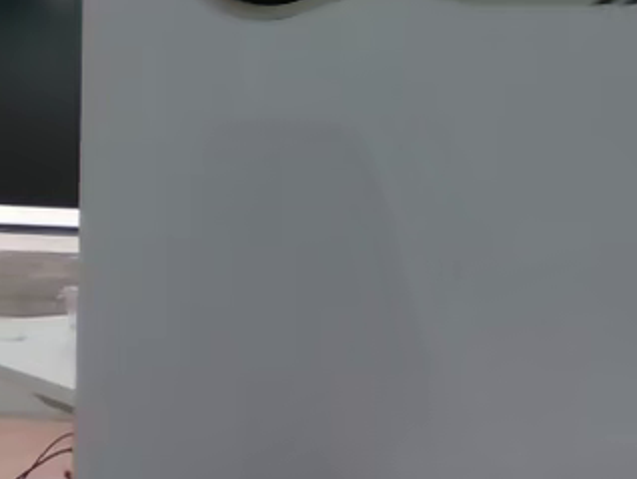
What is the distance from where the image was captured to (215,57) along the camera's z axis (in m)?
0.70

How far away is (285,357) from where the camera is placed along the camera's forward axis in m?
0.72

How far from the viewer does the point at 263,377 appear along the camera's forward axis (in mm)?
721

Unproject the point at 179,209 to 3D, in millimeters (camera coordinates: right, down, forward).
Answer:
(-82, -18, 717)

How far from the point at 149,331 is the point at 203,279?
0.05m

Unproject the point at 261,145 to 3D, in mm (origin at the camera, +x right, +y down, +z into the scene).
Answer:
(-33, -55, 706)

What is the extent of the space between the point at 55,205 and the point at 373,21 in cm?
382.1

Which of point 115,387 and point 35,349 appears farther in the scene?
point 35,349

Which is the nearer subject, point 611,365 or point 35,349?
point 611,365

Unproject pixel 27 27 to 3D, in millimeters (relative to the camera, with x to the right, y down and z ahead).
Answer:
(-1033, -755, 4330)

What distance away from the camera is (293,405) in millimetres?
720

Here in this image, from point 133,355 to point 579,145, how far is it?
0.955 ft

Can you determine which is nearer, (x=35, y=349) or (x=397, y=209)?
(x=397, y=209)

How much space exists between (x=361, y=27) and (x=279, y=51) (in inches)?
1.95

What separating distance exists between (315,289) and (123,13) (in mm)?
197

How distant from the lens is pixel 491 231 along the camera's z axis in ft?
2.28

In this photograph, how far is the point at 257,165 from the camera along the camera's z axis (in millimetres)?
708

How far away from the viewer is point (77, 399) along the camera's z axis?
741mm

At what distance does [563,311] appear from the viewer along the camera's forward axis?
69.7cm

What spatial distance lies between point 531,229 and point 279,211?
14.7 centimetres

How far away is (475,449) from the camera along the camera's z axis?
710 mm
